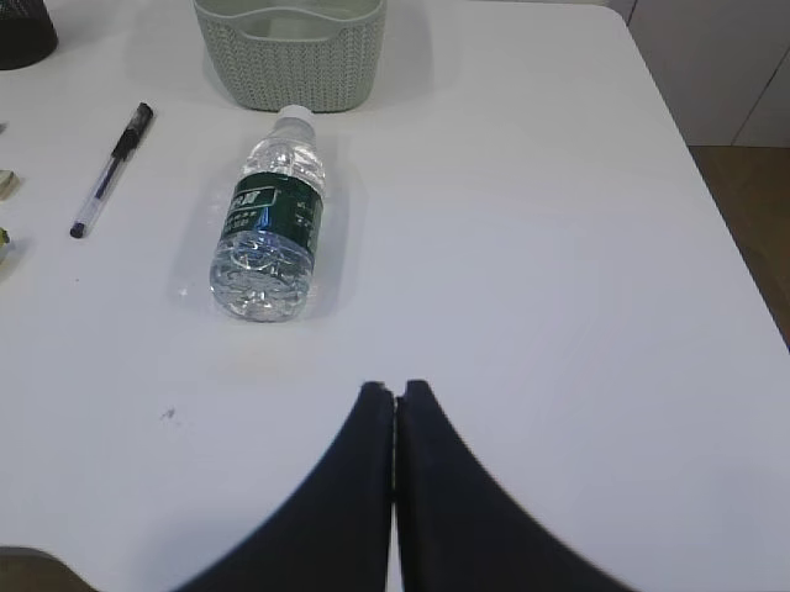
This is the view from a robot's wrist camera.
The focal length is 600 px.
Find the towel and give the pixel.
I don't see any towel in this image.
Locate a bottle and estimate the distance from the camera (inches).
270,215, 15 inches
